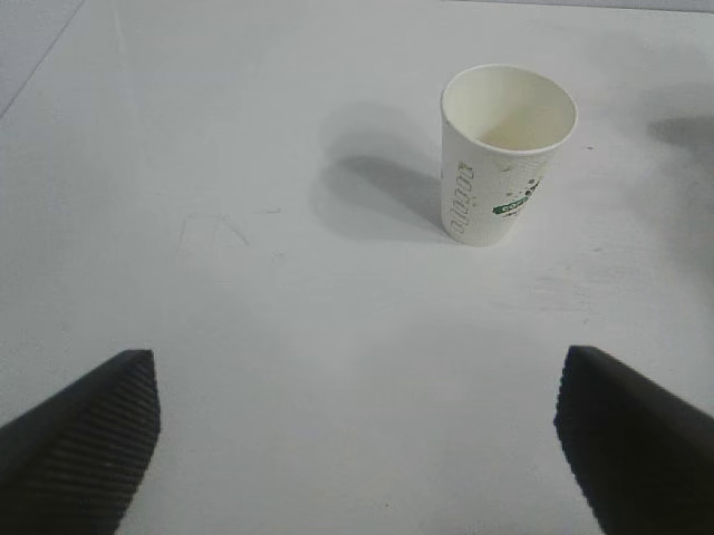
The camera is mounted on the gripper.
Operator: Tell me the width of the cup in the real world.
Robot: Around 7.3 cm across.
Operator: What is the real-world size of the cup at its longest?
Robot: I'd say 12.1 cm.
